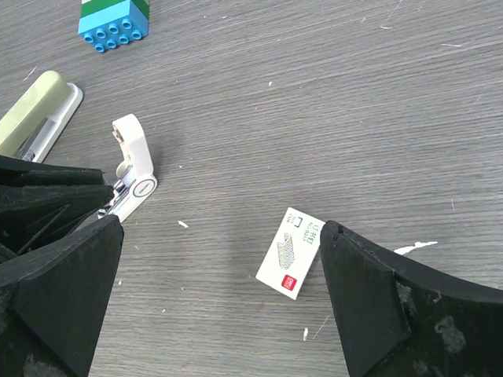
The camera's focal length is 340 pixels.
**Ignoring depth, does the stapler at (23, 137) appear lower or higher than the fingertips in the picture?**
higher

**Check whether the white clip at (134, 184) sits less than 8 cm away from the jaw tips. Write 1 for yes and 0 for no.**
0

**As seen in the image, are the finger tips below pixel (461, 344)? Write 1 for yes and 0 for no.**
0

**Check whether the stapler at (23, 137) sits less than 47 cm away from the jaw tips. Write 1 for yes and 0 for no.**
1

